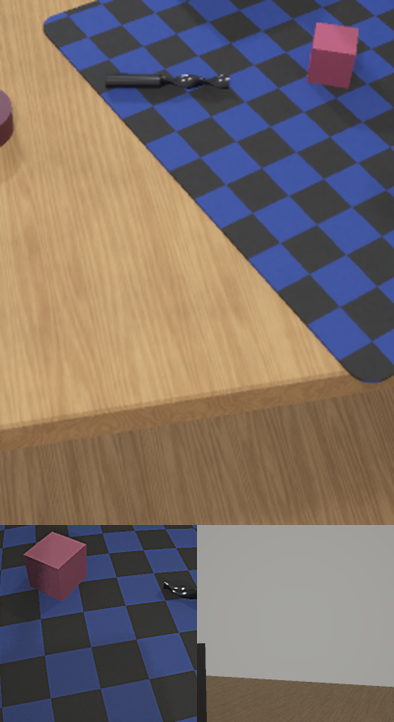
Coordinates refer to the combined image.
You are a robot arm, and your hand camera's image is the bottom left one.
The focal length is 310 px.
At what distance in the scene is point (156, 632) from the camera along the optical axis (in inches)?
8.01

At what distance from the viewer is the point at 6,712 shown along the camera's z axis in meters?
0.169

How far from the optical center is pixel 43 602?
22.1 centimetres

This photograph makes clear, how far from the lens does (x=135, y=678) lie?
0.182 m

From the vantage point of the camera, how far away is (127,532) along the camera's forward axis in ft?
0.903

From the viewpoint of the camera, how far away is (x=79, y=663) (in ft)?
0.620

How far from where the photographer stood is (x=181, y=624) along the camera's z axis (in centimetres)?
20.8
